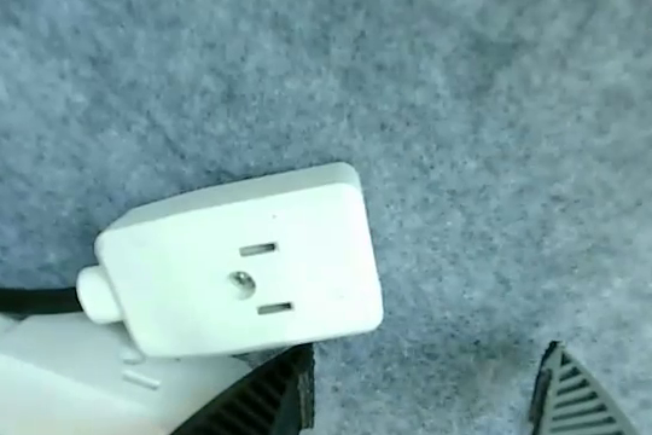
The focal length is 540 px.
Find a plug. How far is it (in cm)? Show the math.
Location: (255, 264)
Opposite edges: (79, 298), (371, 243)
Span in the image = √((371 − 79)² + (298 − 243)²) = 297 px
Physical span ≈ 5.8 cm
Depth = focal length × physical span ÷ span in the image = 540 × 5.8 ÷ 297 = 10.5 cm
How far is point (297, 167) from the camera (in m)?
0.110
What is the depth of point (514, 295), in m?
0.122
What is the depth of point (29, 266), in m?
0.121
